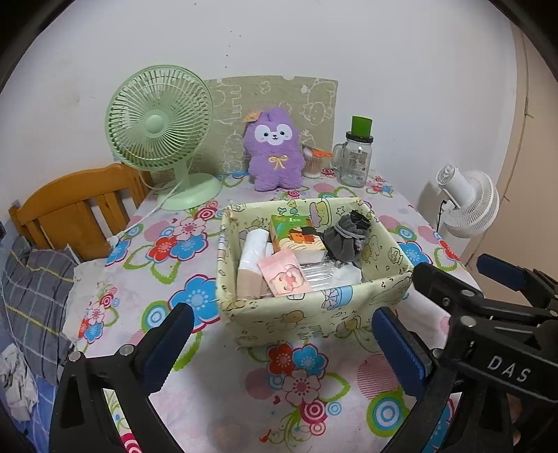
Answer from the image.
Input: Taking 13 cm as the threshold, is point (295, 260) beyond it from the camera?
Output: yes
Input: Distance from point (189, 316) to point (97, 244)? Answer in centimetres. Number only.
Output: 86.1
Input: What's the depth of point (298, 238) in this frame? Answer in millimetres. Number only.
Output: 241
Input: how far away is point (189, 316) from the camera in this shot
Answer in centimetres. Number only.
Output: 10.5
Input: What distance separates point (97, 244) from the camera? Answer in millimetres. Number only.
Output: 624
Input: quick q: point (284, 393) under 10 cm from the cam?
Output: no
